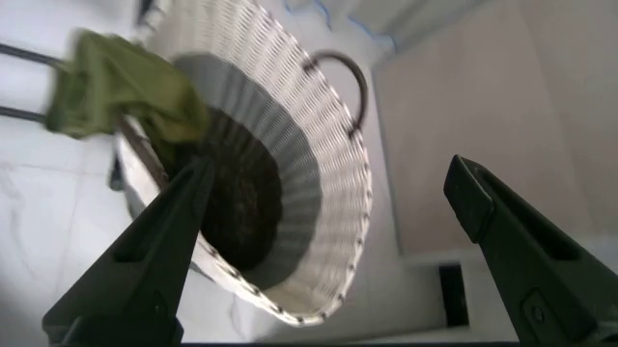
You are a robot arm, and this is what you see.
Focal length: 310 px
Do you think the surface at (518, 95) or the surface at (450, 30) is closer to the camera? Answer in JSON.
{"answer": "surface at (518, 95)"}
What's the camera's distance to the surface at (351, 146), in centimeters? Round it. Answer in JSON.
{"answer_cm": 53}
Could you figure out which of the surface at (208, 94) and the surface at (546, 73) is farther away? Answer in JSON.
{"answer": "surface at (546, 73)"}
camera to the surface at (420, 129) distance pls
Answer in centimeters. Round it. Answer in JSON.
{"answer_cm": 109}
